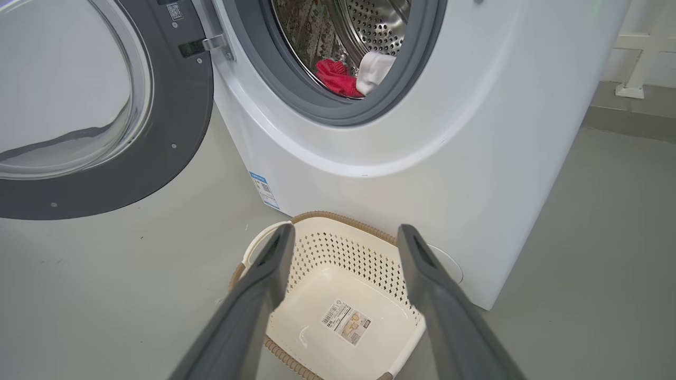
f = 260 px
**Find the distance between the perforated steel drum at <370, 26> and the camera. Roughly is fine.**
26 in.

**Estimate the true distance between the perforated steel drum at <370, 26> and the point at <488, 188>. Roughly is fine.**
23 in.

**Please compute the straight-line distance between the point at <271, 305> and the point at <400, 287>. Roughly is fine.**
17 in.

**depth of the point at <400, 287>
Roughly is fine.**
19 in.

**Of the point at <304, 201> and the point at <119, 214>, which one is farther from the camera?**
The point at <119, 214>.

**please estimate depth for the point at <271, 305>
Roughly is fine.**
3 in.

**how much further back is the point at <189, 283> compared to the point at <488, 188>
Roughly is fine.**
13 in.

**The point at <625, 240> is how far from the camera? Roughly is fine.**
21 in.

